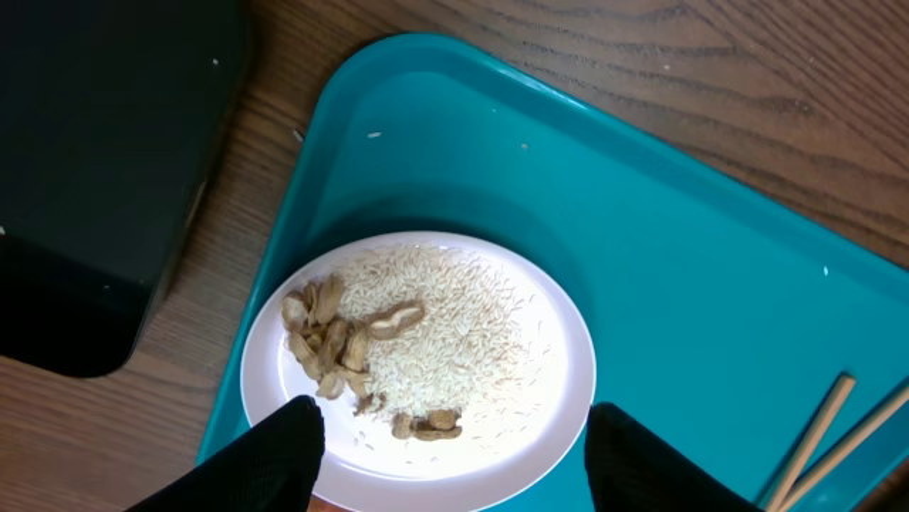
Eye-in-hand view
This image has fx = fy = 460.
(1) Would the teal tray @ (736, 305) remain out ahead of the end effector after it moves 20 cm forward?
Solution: nope
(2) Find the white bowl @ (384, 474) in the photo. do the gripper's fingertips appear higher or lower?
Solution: higher
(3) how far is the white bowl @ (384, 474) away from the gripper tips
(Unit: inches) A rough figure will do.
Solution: 9 in
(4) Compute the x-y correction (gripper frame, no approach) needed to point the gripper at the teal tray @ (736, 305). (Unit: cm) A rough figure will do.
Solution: right 16 cm; down 7 cm
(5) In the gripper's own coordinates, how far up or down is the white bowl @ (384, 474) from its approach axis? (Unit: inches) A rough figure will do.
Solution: down 7 in
